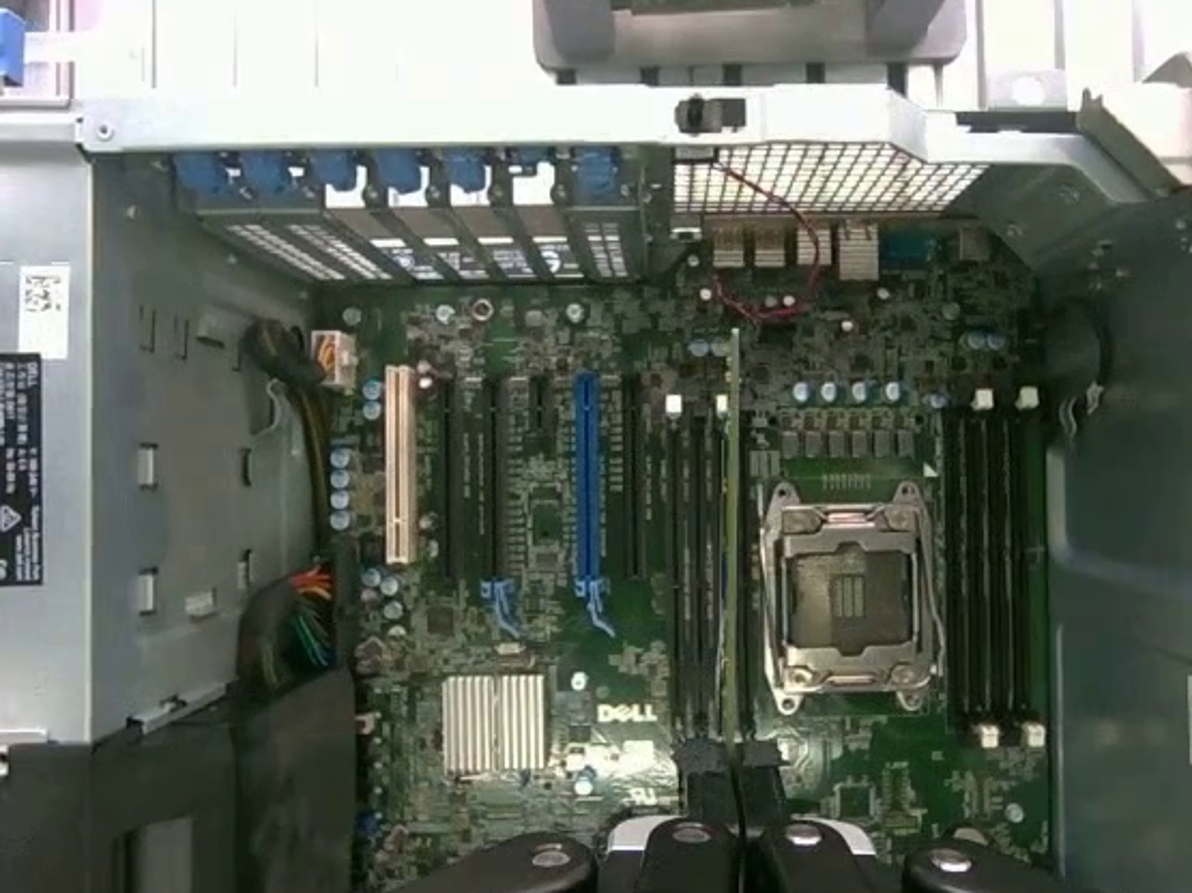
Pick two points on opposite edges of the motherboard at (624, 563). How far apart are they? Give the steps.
Physical size ≈ 30.6 cm
Edge pixels: (361, 579), (1043, 540)
Size in the image = √((1043 - 361)² + (579 - 540)²) = 683 px
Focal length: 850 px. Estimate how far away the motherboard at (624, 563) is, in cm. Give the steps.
Depth = focal length × physical size / size in the image = 850 × 30.6 / 683 = 38.1 cm
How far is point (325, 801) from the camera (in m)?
0.322
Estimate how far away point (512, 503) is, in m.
0.380
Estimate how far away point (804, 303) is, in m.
0.385
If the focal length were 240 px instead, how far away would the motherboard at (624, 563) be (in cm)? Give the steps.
Depth = focal length × physical size / size in the image = 240 × 30.6 / 683 = 10.8 cm
